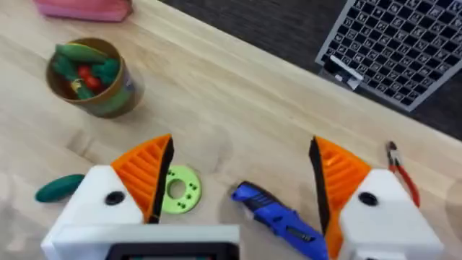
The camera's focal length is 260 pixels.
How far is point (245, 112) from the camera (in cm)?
56.5
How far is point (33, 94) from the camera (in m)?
0.575
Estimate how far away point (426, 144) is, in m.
0.545
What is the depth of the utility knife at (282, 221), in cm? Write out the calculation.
True size ≈ 5.2 cm
Endpoints: (274, 234), (292, 209)
Apparent size = √((292 − 274)² + (234 − 209)²) = 31 px
Depth = focal length × true size / apparent size = 260 × 5.2 / 31 = 43.6 cm
